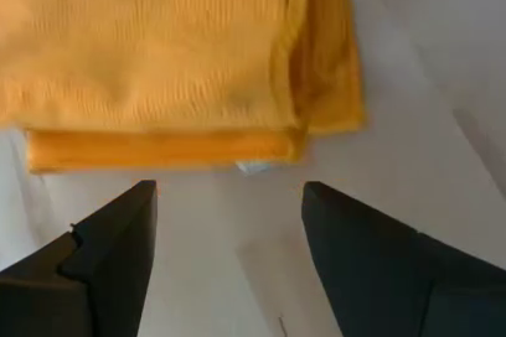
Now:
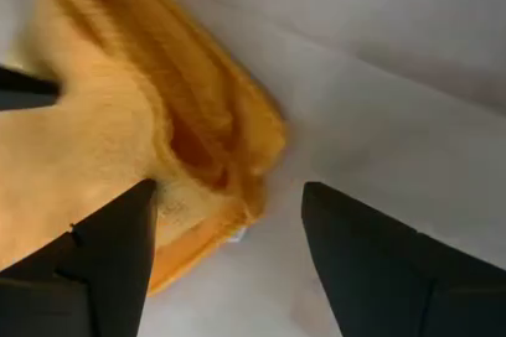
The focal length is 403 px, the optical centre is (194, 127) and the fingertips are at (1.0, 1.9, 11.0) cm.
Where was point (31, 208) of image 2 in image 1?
[79, 26]
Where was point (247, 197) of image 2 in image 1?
[295, 142]
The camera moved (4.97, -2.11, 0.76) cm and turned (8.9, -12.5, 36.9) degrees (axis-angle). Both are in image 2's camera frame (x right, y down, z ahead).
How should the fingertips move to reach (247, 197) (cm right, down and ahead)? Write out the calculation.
In image 1: (295, 142)
Lens distortion: small
Corrected for the turn = (295, 142) rotated by (-8.9, 12.5, -36.9) degrees = (398, 106)
Parallax in x = 398 − 247 = 151 px
Pixels from centre = 398 − 194 = 204 px
Depth = (focal length × move right − pixels from centre × move ahead) / parallax = (403 × 4.97 − 204 × 0.76) / 151 = (2002.91 − 155.04) / 151 = 1847.87 / 151 = 12.2 cm
Right of the camera = (x − centre x) × depth / focal length = (247 − 194) × 12.2 / 403 = 1.6 cm
Down from the camera = (y − centre y) × depth / focal length = (197 − 127) × 12.2 / 403 = 2.1 cm
From the fingertips = (right, down, depth) − fingertips = (1.6, 2.1, 12.2) − (1.0, 1.9, 11.0) = (0.6, 0.2, 1.2) cm
Between the fingers? maybe
